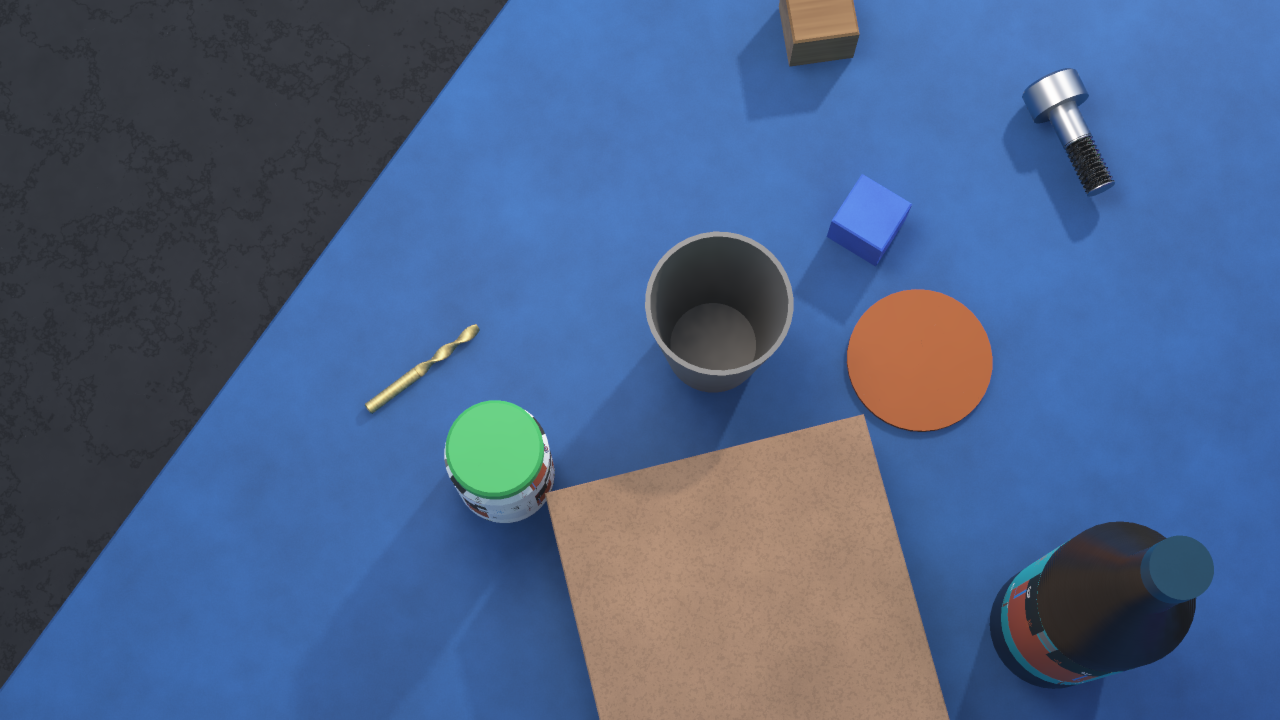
1. Compare the depth of the bottle at x=1099, y=605 and point x=285, y=278. Which is farther?
A) point x=285, y=278
B) the bottle at x=1099, y=605
A)
2. Could you estimate how far the bolt at x=1069, y=124 is from the camera?
A) 12.61 m
B) 2.71 m
C) 5.84 m
D) 1.25 m
D)
3. Is the block at x=868, y=220 more than 2 m from where the picture was taken?
A) No
B) Yes
A)
4. camera to the jar at x=499, y=461 distance pls
A) 0.75 m
B) 1.14 m
B)
5. Need depth of point x=228, y=177 from the camera.
A) 1.10 m
B) 9.13 m
C) 2.23 m
D) 4.51 m
C)
